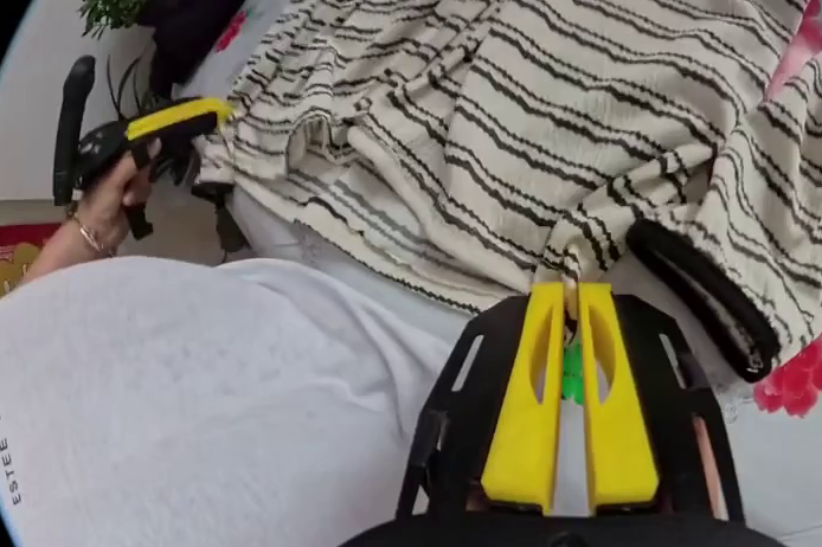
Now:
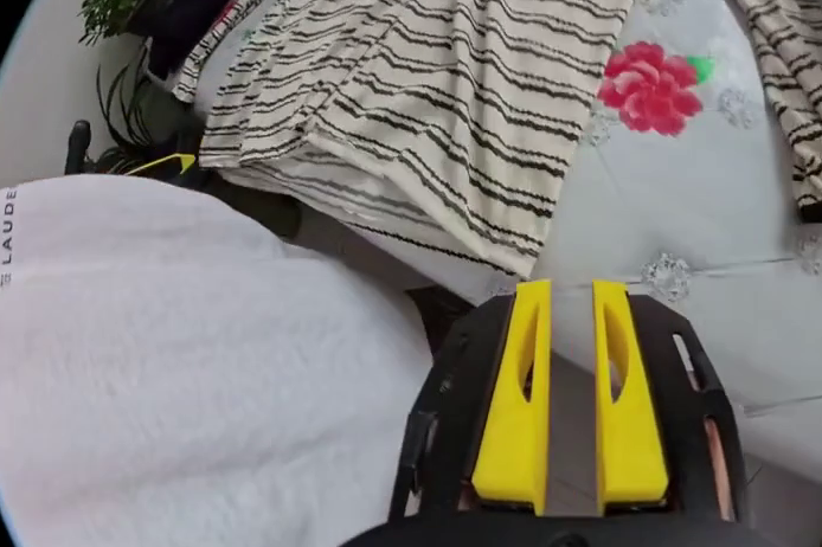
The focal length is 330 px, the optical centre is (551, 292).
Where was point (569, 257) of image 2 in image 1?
hidden
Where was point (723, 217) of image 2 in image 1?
[801, 482]
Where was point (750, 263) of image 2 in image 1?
[806, 516]
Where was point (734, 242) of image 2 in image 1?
[802, 501]
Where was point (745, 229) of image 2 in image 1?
[816, 490]
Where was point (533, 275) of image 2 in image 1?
hidden
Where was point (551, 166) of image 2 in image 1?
hidden
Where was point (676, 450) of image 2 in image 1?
on the gripper
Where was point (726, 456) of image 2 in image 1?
on the gripper
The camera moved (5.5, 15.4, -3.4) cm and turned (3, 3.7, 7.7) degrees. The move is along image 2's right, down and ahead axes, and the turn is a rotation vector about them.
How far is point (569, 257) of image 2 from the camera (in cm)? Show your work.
Match in image 1: hidden, so can't triangulate
Estimated depth: about 20.3 cm
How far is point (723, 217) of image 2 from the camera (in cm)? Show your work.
Match in image 1: (801, 482)
Lens distortion: too large to triangulate
Estimated depth: about 19.1 cm
